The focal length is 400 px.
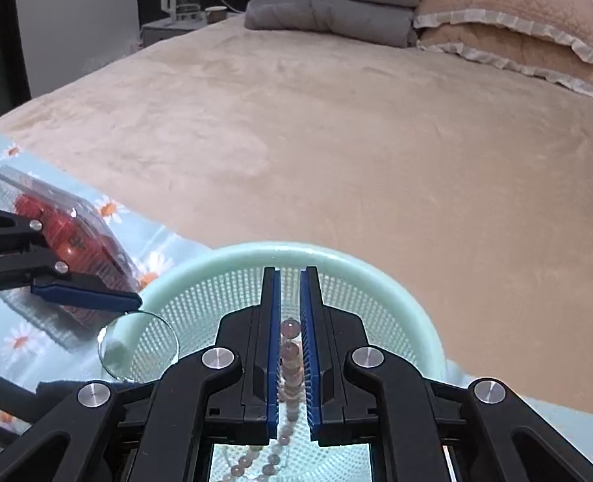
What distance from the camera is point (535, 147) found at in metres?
0.617

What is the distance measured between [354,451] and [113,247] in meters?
0.243

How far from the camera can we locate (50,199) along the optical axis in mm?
268

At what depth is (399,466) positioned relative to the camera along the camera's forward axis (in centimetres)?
5.6

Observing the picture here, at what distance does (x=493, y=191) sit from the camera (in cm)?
50.4

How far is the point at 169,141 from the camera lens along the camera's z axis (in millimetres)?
581

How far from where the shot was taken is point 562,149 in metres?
0.616

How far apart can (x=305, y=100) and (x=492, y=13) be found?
773 mm

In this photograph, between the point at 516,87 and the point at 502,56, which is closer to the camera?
the point at 516,87

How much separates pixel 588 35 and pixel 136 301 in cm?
133.0

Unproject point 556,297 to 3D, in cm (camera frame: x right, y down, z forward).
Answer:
(27.3, 6.9, 35.7)

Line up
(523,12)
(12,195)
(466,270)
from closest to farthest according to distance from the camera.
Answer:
(12,195) < (466,270) < (523,12)

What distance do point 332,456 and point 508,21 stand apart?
124.2 cm

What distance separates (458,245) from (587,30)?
1036 mm

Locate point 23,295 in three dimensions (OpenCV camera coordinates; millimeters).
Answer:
(-277, 67, 340)

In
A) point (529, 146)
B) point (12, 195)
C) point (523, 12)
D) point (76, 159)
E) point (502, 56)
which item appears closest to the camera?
point (12, 195)

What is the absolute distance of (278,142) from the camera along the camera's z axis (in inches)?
23.08

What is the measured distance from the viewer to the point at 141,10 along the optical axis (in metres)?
1.937

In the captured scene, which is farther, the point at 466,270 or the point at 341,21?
the point at 341,21

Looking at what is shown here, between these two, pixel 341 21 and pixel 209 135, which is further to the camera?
pixel 341 21

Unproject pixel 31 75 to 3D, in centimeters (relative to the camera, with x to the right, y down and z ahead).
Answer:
(-130.9, -76.8, 152.3)

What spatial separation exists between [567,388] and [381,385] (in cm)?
31.4

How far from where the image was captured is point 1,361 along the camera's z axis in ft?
0.897
